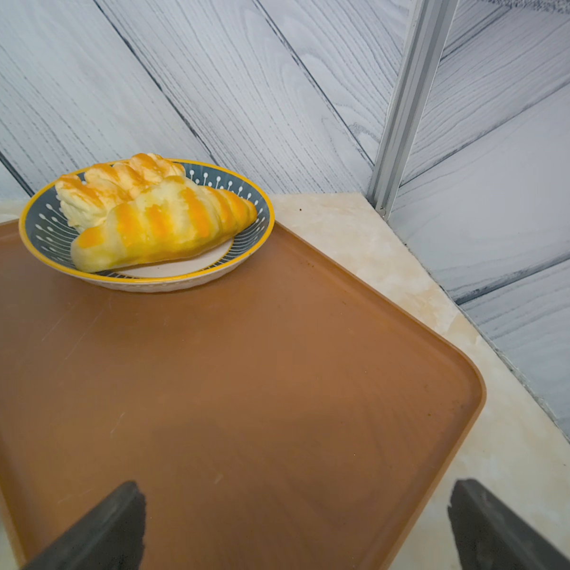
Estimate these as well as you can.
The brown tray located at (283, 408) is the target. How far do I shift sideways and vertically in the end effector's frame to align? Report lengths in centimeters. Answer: left 1.2 cm, down 6.1 cm
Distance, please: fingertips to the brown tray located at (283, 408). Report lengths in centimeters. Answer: 11.2 cm
